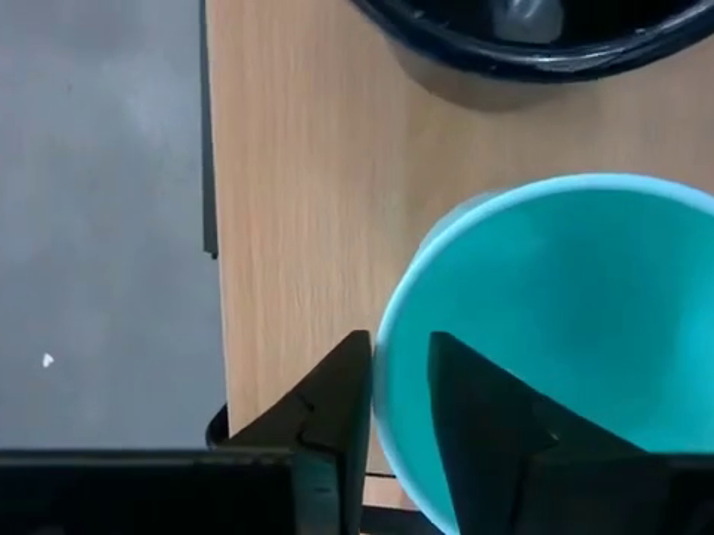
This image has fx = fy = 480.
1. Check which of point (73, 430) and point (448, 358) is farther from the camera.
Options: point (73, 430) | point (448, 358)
point (73, 430)
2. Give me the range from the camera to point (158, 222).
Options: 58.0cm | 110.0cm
110.0cm
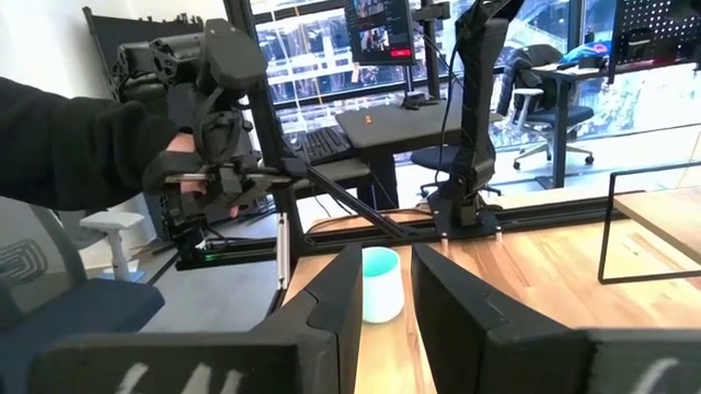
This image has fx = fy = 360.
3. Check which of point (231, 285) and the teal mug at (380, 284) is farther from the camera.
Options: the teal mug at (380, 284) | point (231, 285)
point (231, 285)
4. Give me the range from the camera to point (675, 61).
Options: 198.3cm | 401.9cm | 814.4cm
198.3cm
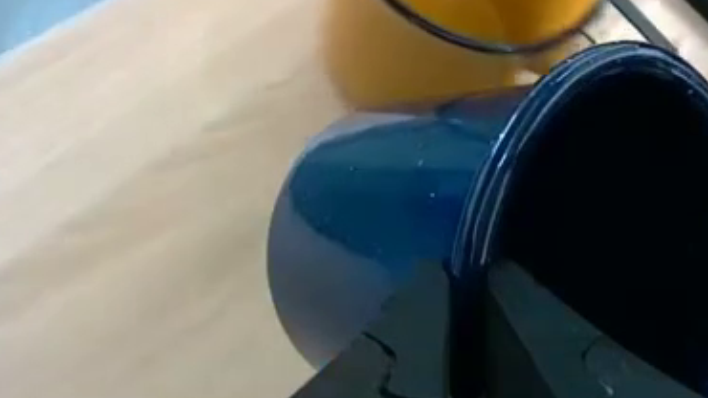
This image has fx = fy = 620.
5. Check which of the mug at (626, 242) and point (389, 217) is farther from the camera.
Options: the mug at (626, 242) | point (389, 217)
the mug at (626, 242)
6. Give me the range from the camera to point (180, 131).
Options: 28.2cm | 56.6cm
28.2cm
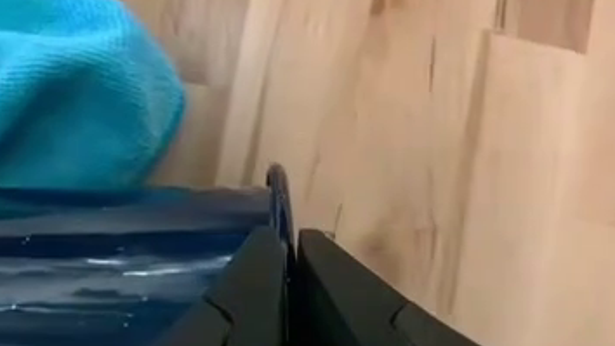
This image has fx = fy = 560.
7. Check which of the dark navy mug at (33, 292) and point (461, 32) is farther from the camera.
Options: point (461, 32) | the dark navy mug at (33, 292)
point (461, 32)
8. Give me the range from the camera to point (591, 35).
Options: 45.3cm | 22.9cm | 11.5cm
22.9cm
